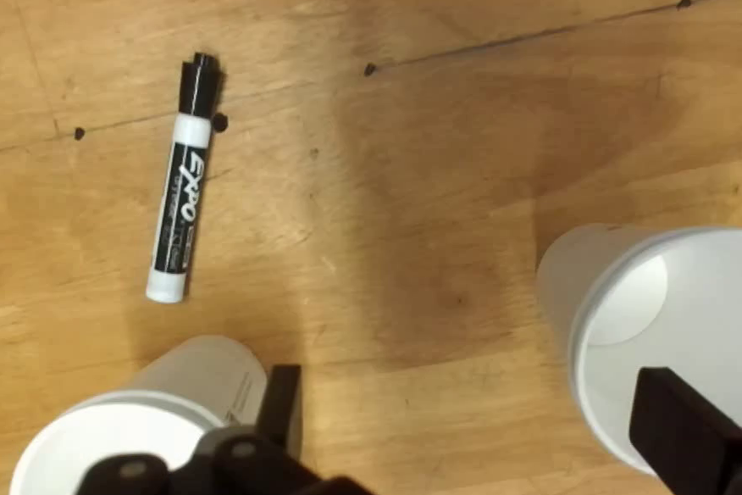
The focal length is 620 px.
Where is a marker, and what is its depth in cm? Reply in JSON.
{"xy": [202, 78], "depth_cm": 28.6}
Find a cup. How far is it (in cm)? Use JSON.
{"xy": [713, 303], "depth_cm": 26.7}
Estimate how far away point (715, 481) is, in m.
0.126
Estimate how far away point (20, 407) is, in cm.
35.1
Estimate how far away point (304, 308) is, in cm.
32.8
